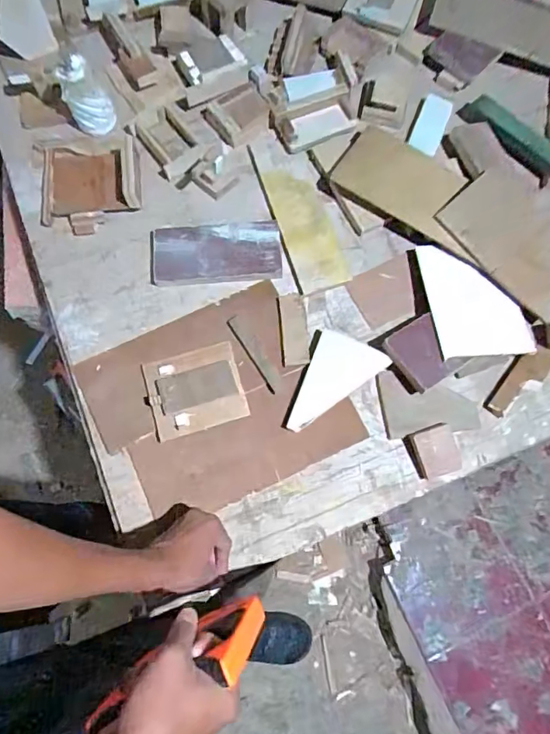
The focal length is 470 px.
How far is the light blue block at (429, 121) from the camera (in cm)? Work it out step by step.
Endpoints: (441, 97), (418, 151)
True span ≈ 9.9 cm
Apparent span = √((441 − 418)² + (151 − 97)²) = 59 px
Distance = focal length × true span / apparent span = 470 × 9.9 / 59 = 78.9 cm
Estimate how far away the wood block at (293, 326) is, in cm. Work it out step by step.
Endpoints: (290, 294), (297, 367)
True span ≈ 10.8 cm
Apparent span = √((297 − 290)² + (367 − 294)²) = 73 px
Distance = focal length × true span / apparent span = 470 × 10.8 / 73 = 69.5 cm
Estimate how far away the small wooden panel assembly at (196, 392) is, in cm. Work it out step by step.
Endpoints: (148, 403), (240, 376)
True span ≈ 13.3 cm
Apparent span = √((240 − 148)² + (403 − 376)²) = 96 px
Distance = focal length × true span / apparent span = 470 × 13.3 / 96 = 65.1 cm
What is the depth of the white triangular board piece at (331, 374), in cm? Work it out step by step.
Endpoints: (331, 330), (295, 433)
True span ≈ 15.5 cm
Apparent span = √((331 − 295)² + (433 − 330)²) = 109 px
Distance = focal length × true span / apparent span = 470 × 15.5 / 109 = 66.8 cm
